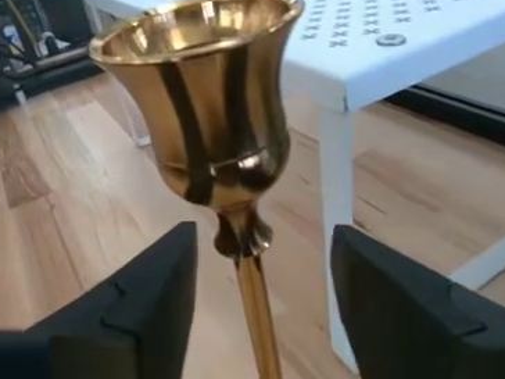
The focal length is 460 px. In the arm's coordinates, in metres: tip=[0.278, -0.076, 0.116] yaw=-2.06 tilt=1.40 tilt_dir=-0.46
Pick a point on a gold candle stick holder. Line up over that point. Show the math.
Gold candle stick holder: at (203, 107)
Where the gripper would land: (266, 243)
Offset right in the image: about -0.006 m
Offset up in the image: about -0.023 m (as if seen from straight overhead; perspective puts the point's pixel above the landing spot)
Image right, in the arm's axes = (cos(yaw), sin(yaw)) = (cos(-2.06), sin(-2.06)) = (-0.470, -0.883)
Image up, in the arm's axes = (-sin(yaw), cos(yaw)) = (0.883, -0.470)
Move = offset right * image right + offset up * image up = -0.006 * (-0.470, -0.883) + (-0.023) * (0.883, -0.470) = (-0.017, 0.016) m
Goal = tip + move = (0.278, -0.076) + (-0.017, 0.016) = (0.261, -0.060) m
Distance to move = sqrt((-0.017)^2 + 0.016^2) = 0.023 m
Already lined up (within 0.02 m)? 0.023 >= 0.02, so no
